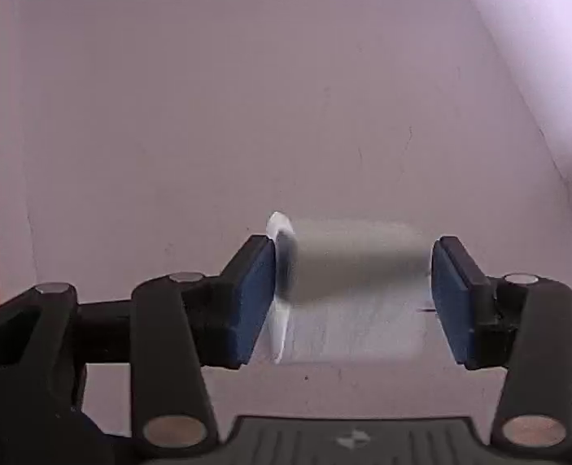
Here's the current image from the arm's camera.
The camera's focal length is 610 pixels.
How far from the spot at (316, 131) is the spot at (114, 458), in inches? Leave out the unit.
=> 8.8
How far is the spot at (477, 290) from where the picture was taken, in inches? Leave out the unit.
=> 4.2
Depth to the spot at (316, 131), please. Report lengths in inches. Leave out the unit.
=> 10.7
What distance is the spot at (73, 123) from the camera at, in inches? Leave out the unit.
=> 9.7
The spot at (539, 257) is how far from the camera, in inches? Leave out the unit.
=> 10.4
Is the distance from the camera to the spot at (114, 458) smaller than the distance from the camera to the spot at (382, 187)?
=> Yes
Estimate depth: the spot at (415, 155). Report lengths in inches. Leave out the unit.
=> 10.9
